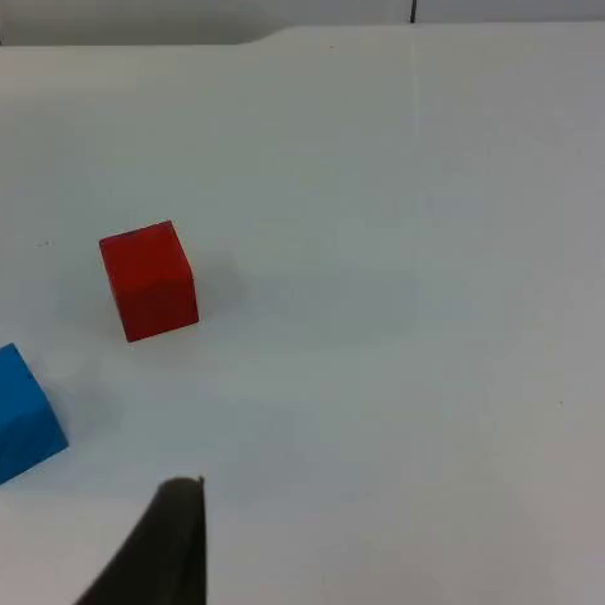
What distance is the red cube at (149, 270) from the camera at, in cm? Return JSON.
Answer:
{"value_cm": 47.2}
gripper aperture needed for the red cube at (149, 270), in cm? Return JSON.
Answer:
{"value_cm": 4.9}
